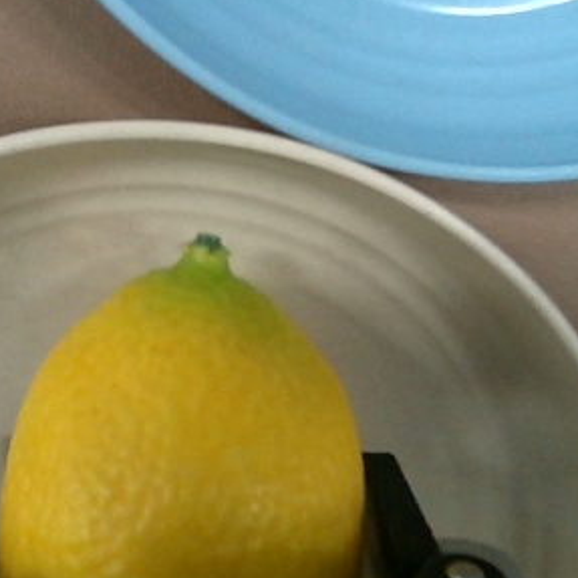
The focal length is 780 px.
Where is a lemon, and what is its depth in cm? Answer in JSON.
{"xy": [180, 530], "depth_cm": 10.2}
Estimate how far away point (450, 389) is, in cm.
16.0
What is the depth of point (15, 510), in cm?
11.2
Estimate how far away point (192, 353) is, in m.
0.112
